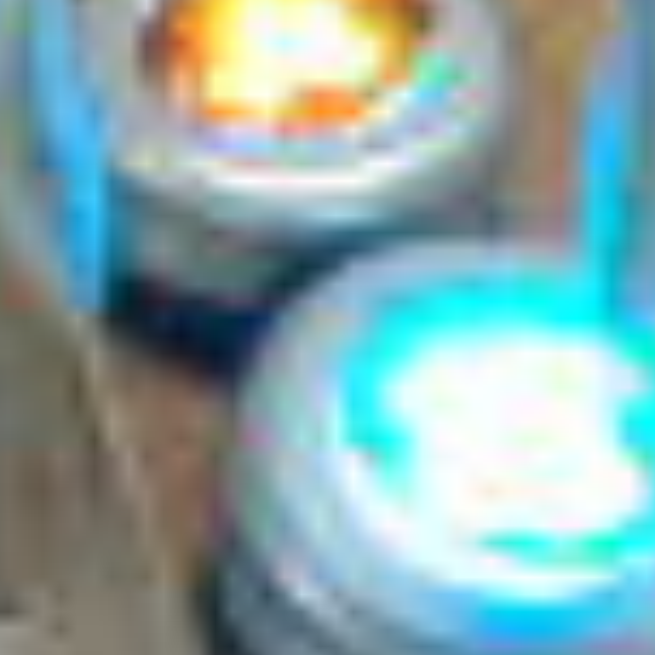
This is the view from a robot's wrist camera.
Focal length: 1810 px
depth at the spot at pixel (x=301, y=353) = 8.8 in
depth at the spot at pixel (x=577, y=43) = 12.3 in
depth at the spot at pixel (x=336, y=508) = 8.2 in
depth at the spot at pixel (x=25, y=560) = 22.1 in
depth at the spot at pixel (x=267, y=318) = 10.2 in
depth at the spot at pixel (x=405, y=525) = 8.0 in
